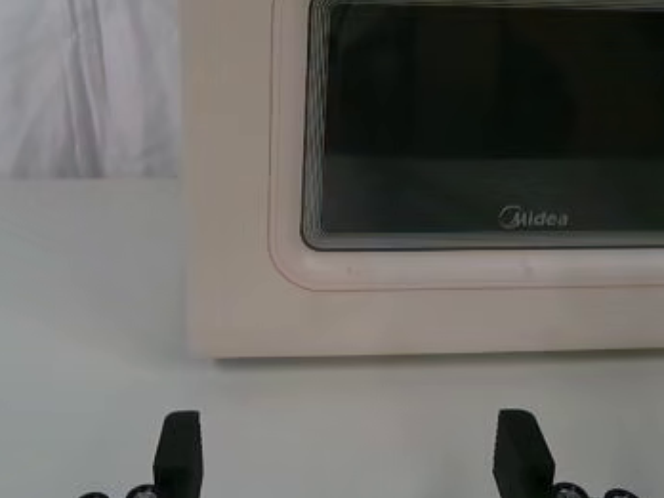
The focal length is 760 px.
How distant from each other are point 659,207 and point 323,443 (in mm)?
201

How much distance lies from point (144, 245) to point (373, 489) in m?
0.264

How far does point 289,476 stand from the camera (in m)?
0.340

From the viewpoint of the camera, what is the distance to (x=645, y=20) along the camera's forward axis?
328 millimetres

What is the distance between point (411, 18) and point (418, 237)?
0.107 m

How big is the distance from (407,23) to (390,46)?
0.012 meters

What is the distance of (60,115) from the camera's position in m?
0.664

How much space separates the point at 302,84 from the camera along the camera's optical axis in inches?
12.50

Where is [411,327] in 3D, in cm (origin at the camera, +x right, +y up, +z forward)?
(3.9, -3.9, 38.7)

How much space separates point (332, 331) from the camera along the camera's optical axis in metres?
0.382

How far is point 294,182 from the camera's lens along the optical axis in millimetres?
340

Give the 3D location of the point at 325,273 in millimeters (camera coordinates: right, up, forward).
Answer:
(-3, -11, 365)

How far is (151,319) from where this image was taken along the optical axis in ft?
1.462

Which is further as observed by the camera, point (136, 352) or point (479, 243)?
point (136, 352)

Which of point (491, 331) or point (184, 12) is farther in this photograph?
point (491, 331)

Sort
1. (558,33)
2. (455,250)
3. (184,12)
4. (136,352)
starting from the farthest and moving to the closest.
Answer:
1. (136,352)
2. (455,250)
3. (558,33)
4. (184,12)

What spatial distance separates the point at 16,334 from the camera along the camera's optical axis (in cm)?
42.8

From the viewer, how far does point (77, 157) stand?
684 mm

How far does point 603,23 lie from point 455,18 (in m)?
0.068

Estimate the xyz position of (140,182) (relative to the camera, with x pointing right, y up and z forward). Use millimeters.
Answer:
(-160, 56, 625)

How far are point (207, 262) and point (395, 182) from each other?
0.095m

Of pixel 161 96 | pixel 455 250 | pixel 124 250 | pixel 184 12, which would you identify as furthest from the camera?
pixel 161 96

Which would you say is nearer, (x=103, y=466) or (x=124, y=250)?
(x=103, y=466)
